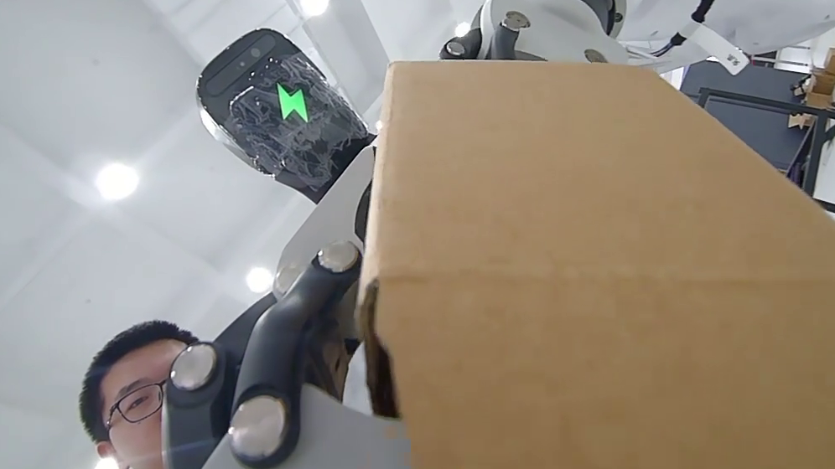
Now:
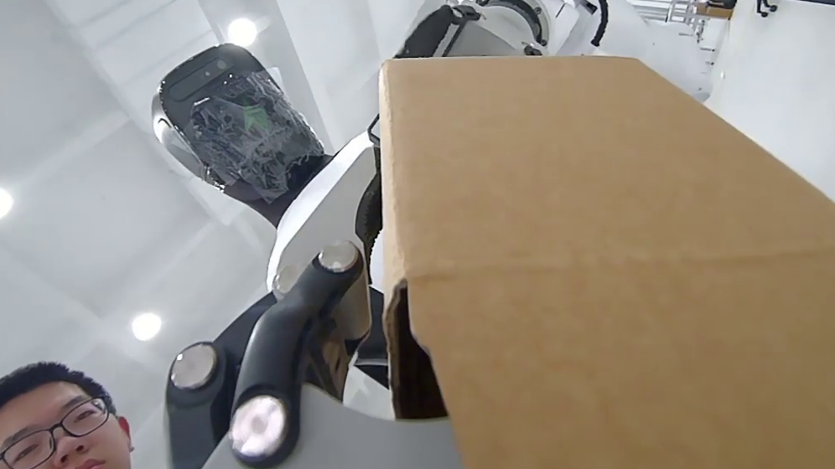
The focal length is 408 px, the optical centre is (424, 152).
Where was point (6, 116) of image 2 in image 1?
[121, 104]
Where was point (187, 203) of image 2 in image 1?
hidden
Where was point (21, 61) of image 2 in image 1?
[126, 53]
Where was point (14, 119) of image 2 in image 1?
[129, 105]
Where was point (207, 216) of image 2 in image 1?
hidden
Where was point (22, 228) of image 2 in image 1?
[148, 199]
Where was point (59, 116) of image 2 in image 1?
[165, 99]
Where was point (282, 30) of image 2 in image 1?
out of view
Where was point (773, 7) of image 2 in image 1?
out of view
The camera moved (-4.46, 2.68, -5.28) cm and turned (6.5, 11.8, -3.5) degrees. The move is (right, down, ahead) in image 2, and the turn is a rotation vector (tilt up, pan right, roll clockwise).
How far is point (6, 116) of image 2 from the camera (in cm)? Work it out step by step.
Match in image 1: (121, 104)
Lens distortion: too large to triangulate
Depth: about 237.6 cm
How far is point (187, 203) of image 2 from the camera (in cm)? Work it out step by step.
Match in image 1: hidden, so can't triangulate
Depth: about 334.7 cm
